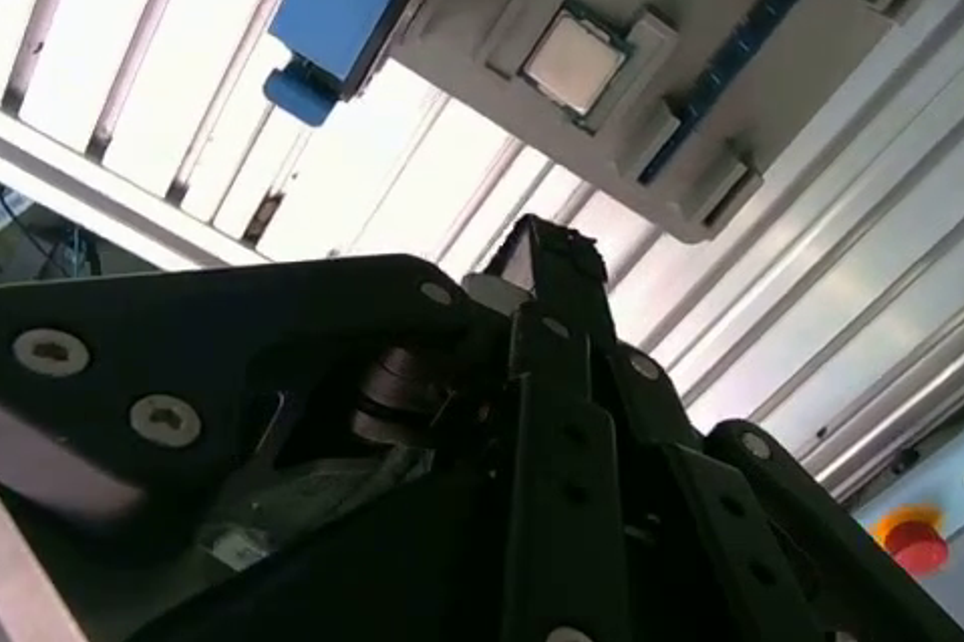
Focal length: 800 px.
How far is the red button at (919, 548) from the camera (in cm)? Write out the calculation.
Real size ≈ 2.9 cm
Edges: (897, 526), (938, 567)
Size in the image = √((938 - 897)² + (567 - 526)²) = 58 px
Depth = focal length × real size / size in the image = 800 × 2.9 / 58 = 40.0 cm
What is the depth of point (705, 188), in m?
0.349
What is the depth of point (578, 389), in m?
0.110
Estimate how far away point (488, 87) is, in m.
0.341
